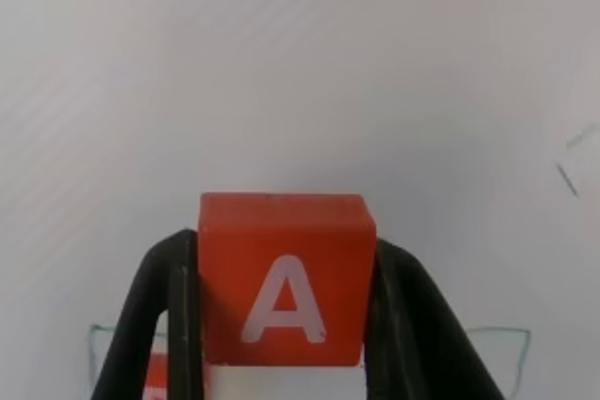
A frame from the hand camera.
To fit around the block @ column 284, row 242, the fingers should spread 3 cm.
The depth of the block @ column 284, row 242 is 11 cm.
